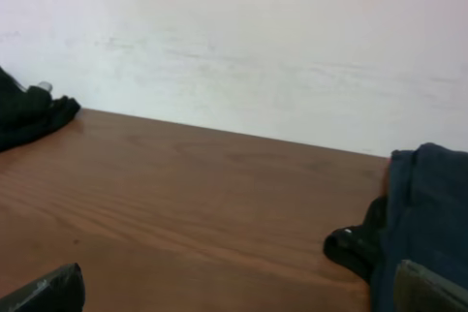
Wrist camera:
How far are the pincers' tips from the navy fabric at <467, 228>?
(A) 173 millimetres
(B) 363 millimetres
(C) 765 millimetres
B
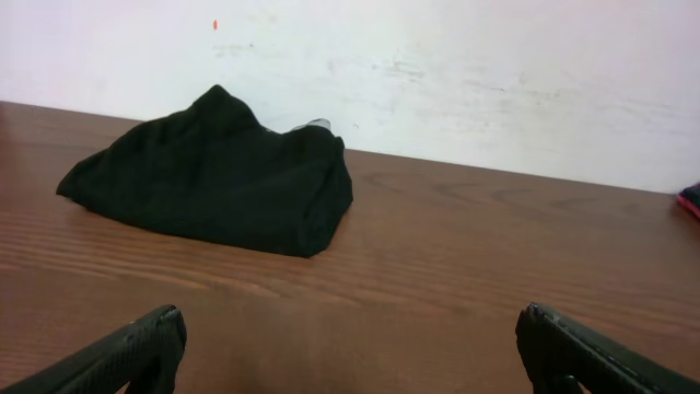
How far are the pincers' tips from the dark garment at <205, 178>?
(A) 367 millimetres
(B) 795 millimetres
A
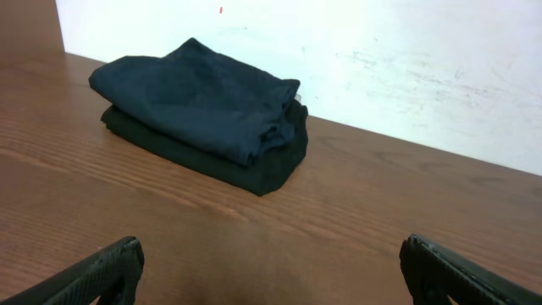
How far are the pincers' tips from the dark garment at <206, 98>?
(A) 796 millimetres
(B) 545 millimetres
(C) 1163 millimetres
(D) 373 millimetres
D
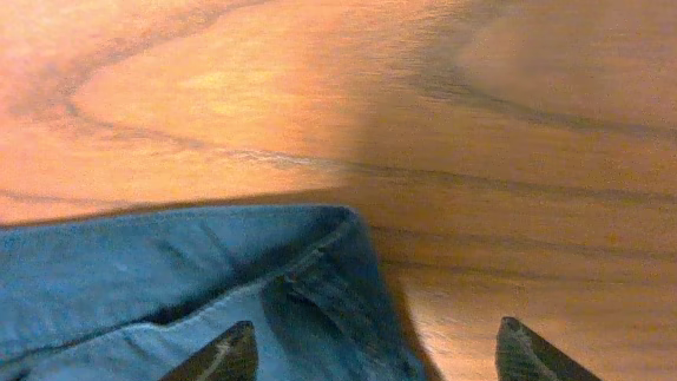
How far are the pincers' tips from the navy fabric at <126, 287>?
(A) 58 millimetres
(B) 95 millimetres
B
